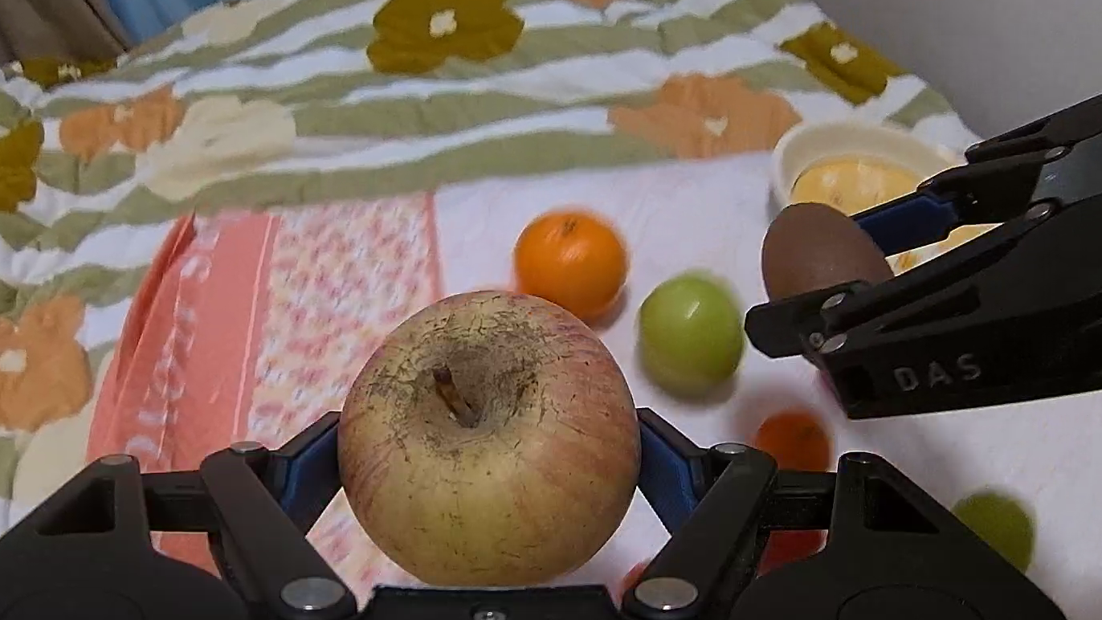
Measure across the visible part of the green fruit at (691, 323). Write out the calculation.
Actual size ≈ 6.0 cm
Endpoints: (691, 271), (691, 400)
Apparent size = 400 − 271 = 129 px
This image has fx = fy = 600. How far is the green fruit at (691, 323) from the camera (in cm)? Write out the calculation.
Depth = focal length × actual size ÷ apparent size = 600 × 6.0 ÷ 129 = 27.9 cm
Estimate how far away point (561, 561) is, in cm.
10.9
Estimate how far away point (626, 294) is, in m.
0.33
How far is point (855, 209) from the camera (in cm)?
35.4
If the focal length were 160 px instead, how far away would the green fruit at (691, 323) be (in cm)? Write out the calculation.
Depth = focal length × actual size ÷ apparent size = 160 × 6.0 ÷ 129 = 7.4 cm
